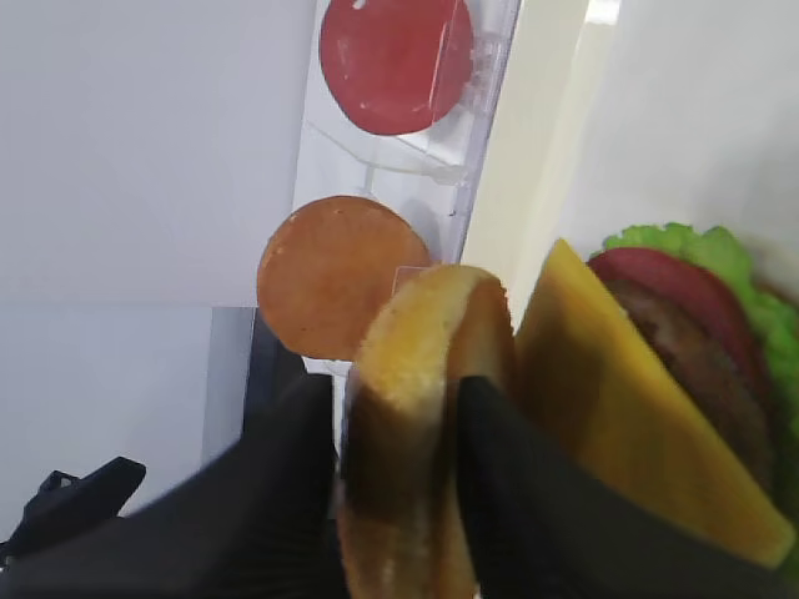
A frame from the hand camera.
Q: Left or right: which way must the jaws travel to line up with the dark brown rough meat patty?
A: right
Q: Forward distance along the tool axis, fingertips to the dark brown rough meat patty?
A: 1.0 centimetres
